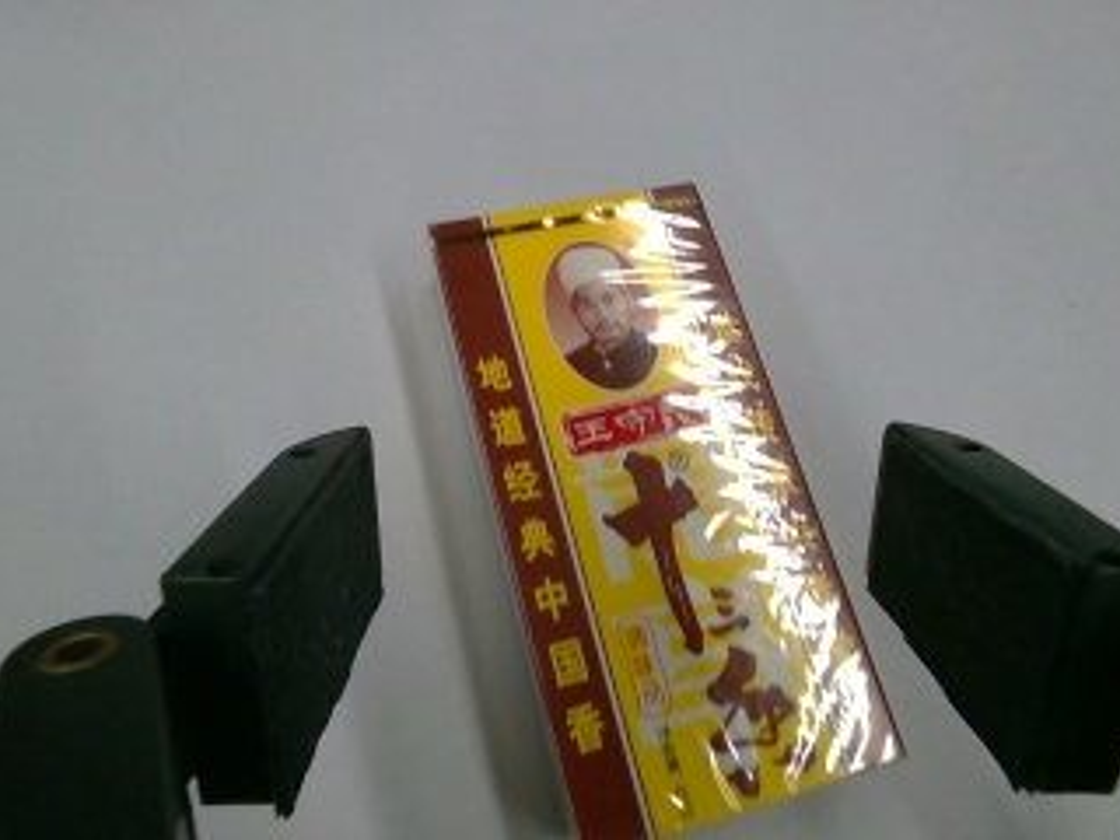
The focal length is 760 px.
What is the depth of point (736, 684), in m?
0.13
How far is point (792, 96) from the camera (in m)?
0.20
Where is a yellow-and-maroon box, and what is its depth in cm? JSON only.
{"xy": [715, 708], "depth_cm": 12.8}
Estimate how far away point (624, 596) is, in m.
0.13
